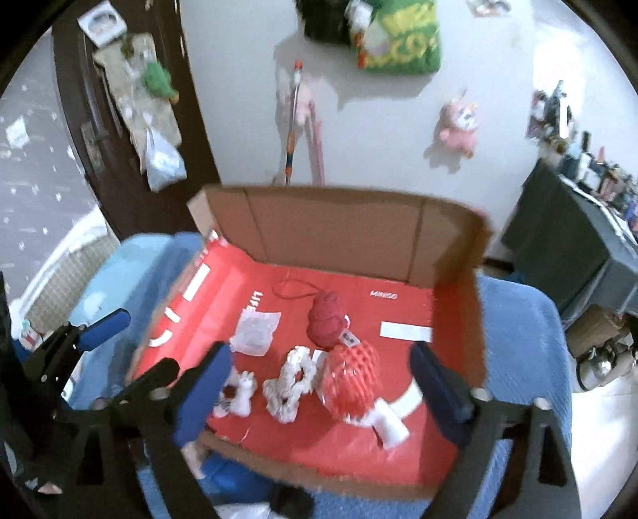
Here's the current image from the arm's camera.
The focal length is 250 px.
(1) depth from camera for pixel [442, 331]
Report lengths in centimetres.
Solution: 26.5 cm
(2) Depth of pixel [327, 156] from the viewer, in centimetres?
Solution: 114.4 cm
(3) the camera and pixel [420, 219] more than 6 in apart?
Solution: Yes
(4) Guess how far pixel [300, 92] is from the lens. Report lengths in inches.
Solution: 33.1 in
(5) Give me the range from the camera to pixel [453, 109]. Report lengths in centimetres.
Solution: 69.4 cm
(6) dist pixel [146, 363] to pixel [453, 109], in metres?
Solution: 1.163 m
